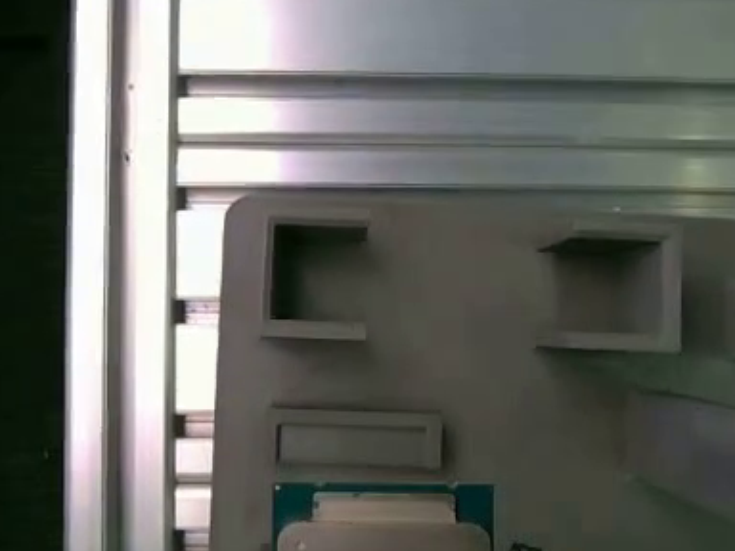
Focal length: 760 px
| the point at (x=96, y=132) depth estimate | 262 mm. |
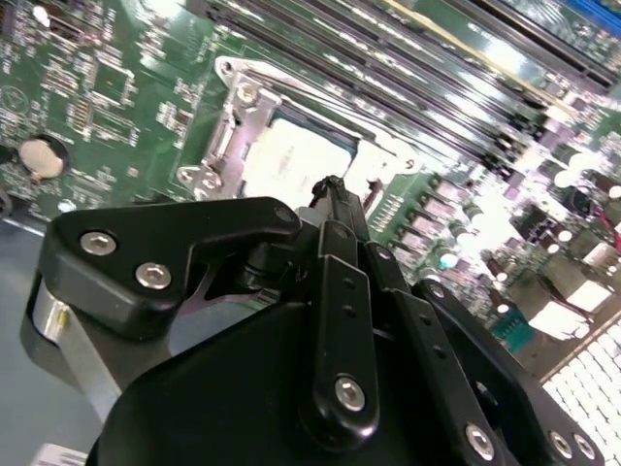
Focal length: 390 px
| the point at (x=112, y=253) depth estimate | 73 mm. |
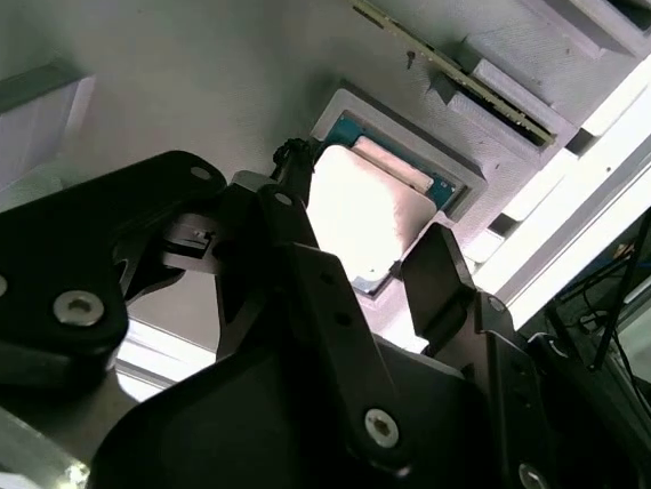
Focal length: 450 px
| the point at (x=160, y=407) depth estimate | 64 mm. |
